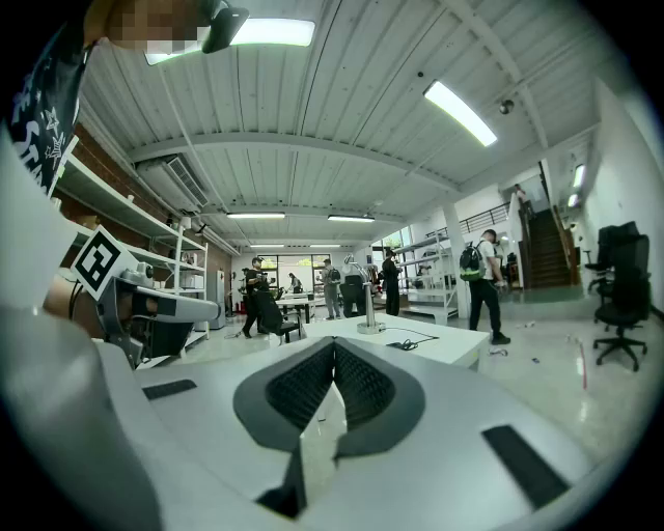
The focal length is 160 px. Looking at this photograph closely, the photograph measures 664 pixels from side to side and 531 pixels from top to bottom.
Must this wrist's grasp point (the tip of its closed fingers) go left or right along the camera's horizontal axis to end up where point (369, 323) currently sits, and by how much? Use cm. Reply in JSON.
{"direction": "right", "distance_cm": 18.8}

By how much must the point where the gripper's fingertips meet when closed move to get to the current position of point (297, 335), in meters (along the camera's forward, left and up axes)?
(2.689, 0.688, -1.355)

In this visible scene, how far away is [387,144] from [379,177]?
777 mm

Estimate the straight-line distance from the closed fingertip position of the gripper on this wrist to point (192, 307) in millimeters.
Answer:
161

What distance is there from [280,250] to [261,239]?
710 mm

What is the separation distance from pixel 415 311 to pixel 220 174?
4.874 meters

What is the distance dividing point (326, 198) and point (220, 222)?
303.2 centimetres

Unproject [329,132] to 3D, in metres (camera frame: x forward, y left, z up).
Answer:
(1.662, 0.054, 1.654)

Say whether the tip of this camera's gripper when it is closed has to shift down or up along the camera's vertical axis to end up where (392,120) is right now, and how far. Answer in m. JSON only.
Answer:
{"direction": "up", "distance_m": 1.783}

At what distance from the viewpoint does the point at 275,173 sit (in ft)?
7.727

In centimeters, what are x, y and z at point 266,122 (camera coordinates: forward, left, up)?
(140.8, 80.0, 165.0)

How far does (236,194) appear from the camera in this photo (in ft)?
8.947

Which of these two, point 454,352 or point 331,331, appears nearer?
point 454,352

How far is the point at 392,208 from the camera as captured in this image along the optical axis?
3.856 metres

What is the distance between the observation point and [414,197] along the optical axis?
3.285 m

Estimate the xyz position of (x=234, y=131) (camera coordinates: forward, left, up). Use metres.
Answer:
(1.411, 1.223, 1.624)

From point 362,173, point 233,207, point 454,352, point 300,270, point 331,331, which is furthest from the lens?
point 300,270

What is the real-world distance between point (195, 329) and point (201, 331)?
16.0cm

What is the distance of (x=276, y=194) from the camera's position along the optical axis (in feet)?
9.700

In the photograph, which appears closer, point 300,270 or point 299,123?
point 299,123

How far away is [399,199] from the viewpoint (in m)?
3.391

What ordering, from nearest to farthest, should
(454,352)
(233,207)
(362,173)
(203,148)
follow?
(454,352), (203,148), (362,173), (233,207)

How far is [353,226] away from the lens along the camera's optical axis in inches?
187.52

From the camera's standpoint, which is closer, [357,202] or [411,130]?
[411,130]

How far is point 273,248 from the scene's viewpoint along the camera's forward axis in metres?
4.720

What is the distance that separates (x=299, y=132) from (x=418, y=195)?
2.847 m

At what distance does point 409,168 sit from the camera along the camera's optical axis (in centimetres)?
217.1
